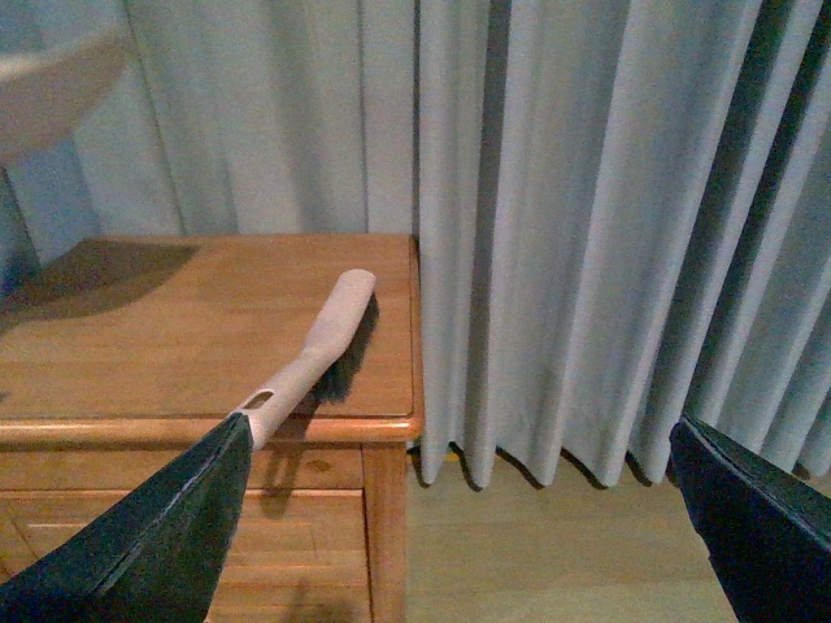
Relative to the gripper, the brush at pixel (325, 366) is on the left.
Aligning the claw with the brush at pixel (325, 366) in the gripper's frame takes 77mm left and 159mm down.
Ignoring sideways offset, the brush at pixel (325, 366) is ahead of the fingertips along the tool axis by 245mm.
